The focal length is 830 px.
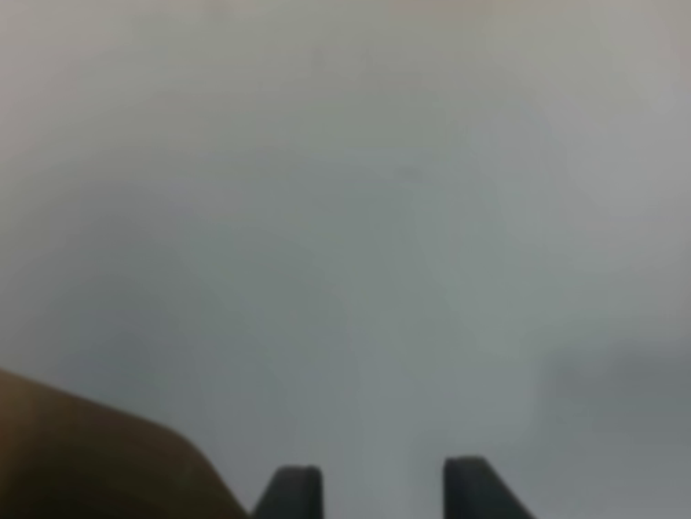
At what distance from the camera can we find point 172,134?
35.6cm

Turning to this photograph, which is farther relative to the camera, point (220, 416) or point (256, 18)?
point (256, 18)

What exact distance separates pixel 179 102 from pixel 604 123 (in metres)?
0.178

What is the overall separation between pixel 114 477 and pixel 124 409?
26 millimetres

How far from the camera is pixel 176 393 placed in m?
0.325

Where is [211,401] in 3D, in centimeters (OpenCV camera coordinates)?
(-5.3, 5.6, 32.3)

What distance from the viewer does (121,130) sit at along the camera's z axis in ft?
1.175

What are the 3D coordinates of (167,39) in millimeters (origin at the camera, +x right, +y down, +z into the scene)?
(-78, -96, 369)

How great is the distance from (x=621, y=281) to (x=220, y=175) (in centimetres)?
16.7

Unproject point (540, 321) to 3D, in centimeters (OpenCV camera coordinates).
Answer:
(7.6, 2.4, 32.2)

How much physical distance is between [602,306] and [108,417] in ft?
0.648

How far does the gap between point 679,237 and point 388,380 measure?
4.97 inches

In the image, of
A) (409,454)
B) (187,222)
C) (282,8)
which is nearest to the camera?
(409,454)

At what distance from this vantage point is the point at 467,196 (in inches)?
13.33

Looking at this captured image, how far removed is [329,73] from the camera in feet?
1.175

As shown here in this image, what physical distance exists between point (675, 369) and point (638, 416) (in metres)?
0.023

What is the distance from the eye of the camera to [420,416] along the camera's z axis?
31.6 cm

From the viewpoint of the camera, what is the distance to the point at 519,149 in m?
0.342

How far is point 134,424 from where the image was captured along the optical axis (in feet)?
1.059

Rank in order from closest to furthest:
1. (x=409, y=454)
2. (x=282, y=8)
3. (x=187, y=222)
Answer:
(x=409, y=454) → (x=187, y=222) → (x=282, y=8)

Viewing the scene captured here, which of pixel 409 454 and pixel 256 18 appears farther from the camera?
pixel 256 18

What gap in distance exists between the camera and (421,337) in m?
0.324
